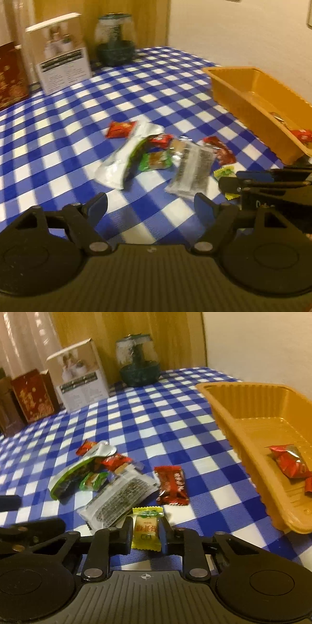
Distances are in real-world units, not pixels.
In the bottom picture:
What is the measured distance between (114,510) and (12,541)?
4.31 inches

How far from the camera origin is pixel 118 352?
42.7 centimetres

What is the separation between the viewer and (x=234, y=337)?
39.2 cm

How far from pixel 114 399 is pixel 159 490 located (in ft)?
1.129

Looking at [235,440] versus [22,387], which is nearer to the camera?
[235,440]

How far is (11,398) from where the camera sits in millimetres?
385

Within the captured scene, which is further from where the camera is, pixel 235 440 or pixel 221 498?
pixel 235 440

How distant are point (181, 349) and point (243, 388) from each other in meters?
0.404

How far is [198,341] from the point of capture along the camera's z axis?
0.530 meters

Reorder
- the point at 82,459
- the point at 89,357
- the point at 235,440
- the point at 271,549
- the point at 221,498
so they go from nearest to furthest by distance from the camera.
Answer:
1. the point at 271,549
2. the point at 221,498
3. the point at 235,440
4. the point at 82,459
5. the point at 89,357

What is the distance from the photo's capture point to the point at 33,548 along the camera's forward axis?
60 mm

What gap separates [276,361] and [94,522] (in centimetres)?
48.7

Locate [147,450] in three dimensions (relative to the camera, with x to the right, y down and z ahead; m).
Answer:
(-0.012, -0.026, 0.264)

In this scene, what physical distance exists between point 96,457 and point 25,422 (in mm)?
430

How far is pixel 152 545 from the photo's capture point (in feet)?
0.441

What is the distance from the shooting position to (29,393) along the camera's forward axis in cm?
40.1

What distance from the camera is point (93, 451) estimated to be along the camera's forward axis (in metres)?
0.243

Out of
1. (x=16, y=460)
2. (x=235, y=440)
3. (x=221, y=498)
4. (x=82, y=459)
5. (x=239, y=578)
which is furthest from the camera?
(x=16, y=460)

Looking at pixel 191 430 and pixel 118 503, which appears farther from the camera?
pixel 191 430

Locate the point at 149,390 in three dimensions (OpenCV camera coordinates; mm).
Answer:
(-16, -208, 456)

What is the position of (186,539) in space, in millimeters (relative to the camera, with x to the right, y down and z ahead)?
(16, 35, 83)

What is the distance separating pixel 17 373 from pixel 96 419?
128.8 centimetres

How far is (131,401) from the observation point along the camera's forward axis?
41.8cm
